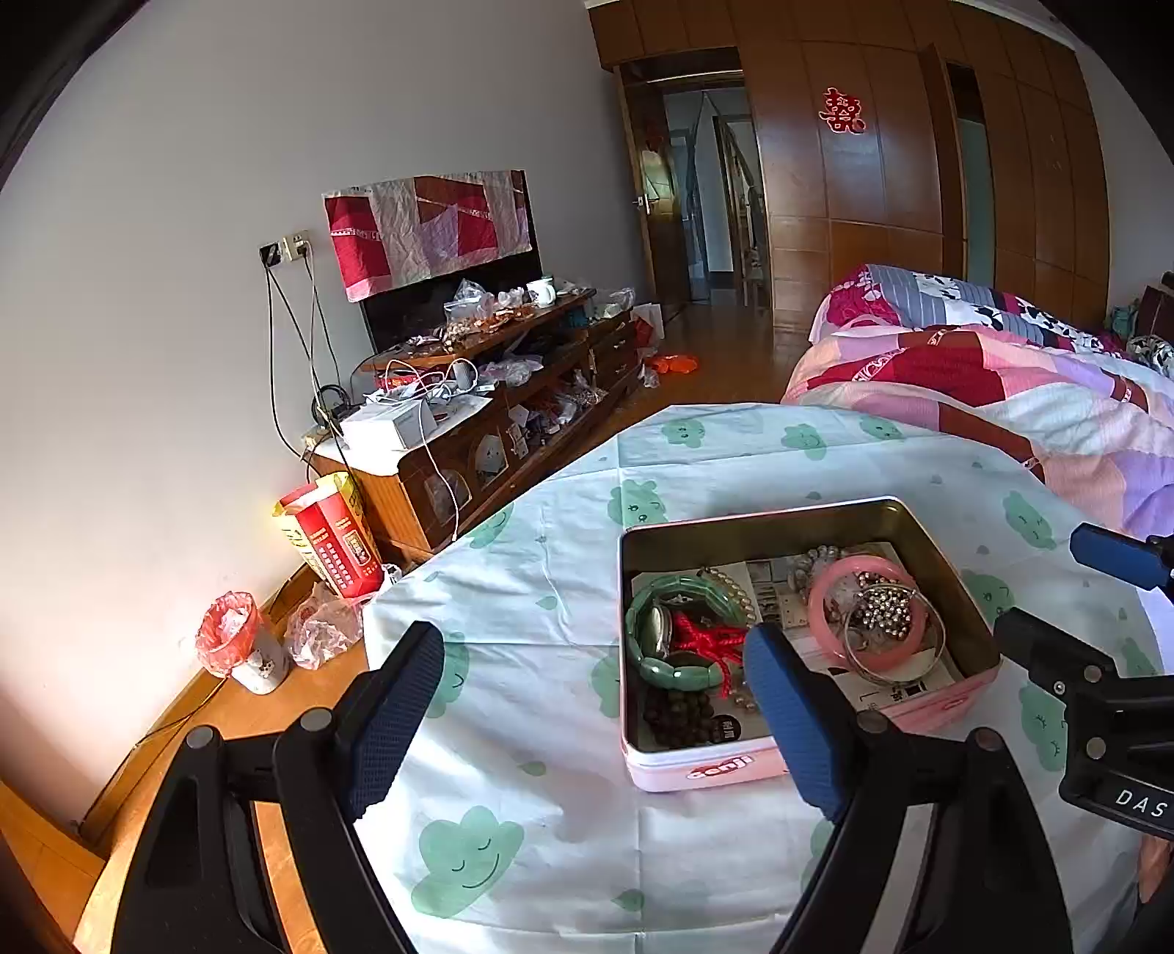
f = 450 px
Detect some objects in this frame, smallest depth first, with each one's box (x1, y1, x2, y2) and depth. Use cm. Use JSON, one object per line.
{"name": "green jade bangle", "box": [625, 574, 750, 691], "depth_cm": 19.8}
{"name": "silver bangle", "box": [840, 582, 946, 687], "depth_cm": 21.0}
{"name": "pink bangle", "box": [808, 554, 925, 671], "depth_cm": 22.4}
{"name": "pink metal tin box", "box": [619, 498, 1001, 792], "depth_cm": 23.1}
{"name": "small trash bin", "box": [195, 591, 289, 694], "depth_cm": 82.8}
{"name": "white box", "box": [341, 400, 437, 451], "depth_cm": 98.8}
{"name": "clear plastic bag", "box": [285, 582, 363, 670], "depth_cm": 99.4}
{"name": "red paper bag", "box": [274, 473, 384, 599], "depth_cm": 107.5}
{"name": "wooden tv cabinet", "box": [354, 312, 639, 564], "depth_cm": 112.1}
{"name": "flat screen tv", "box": [360, 177, 543, 354], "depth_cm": 124.2}
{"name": "clear plastic bag", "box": [443, 279, 497, 346], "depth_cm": 131.6}
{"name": "clear plastic bag", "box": [478, 357, 543, 387], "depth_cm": 135.2}
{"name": "clear plastic bag", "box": [497, 287, 526, 310], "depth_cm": 139.8}
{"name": "clear plastic bag", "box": [569, 369, 607, 410], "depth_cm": 176.3}
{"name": "clear plastic bag", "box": [600, 288, 635, 319], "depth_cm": 181.0}

